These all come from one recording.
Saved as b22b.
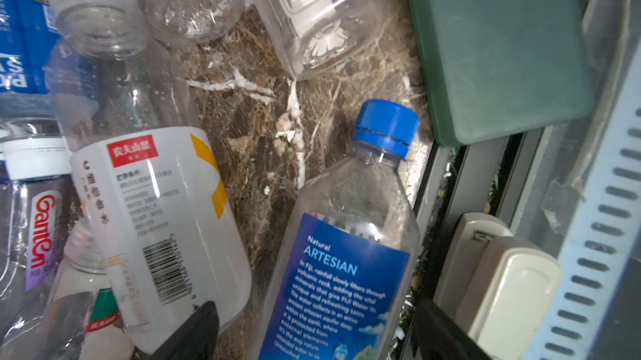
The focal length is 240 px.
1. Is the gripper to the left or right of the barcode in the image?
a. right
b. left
a
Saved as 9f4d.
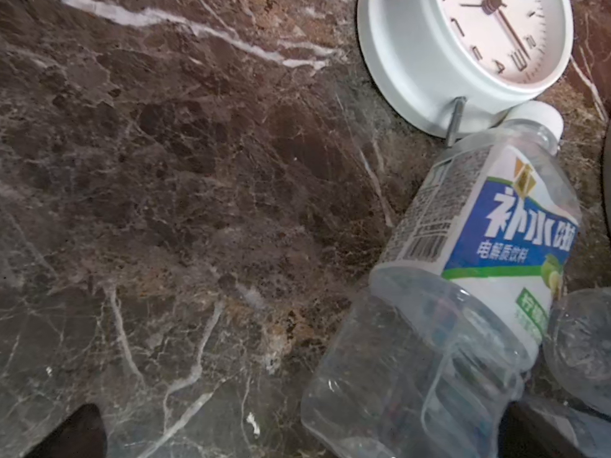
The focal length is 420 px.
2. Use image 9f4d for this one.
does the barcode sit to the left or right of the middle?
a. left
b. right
b
